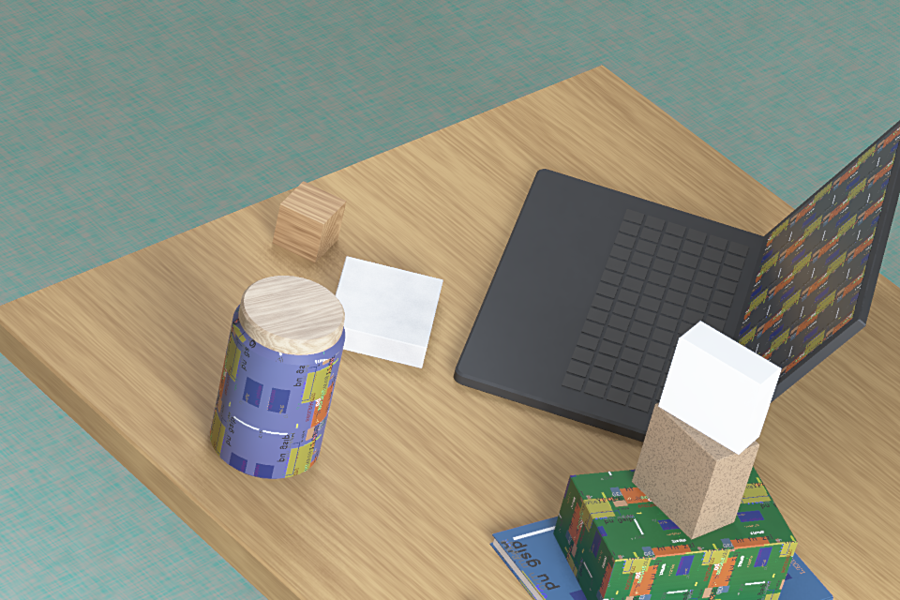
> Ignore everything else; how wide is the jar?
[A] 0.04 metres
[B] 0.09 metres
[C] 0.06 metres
B
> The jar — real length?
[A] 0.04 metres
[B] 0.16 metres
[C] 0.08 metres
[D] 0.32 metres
B
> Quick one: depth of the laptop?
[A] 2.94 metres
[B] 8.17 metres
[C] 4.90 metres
A
